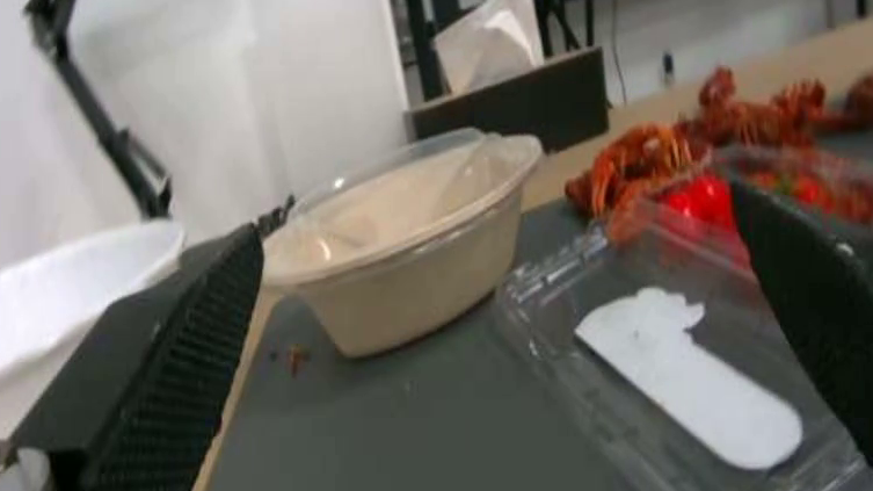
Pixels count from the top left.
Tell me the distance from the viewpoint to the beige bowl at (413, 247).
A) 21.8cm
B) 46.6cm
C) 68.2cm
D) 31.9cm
D
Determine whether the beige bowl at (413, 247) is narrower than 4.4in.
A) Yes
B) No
B
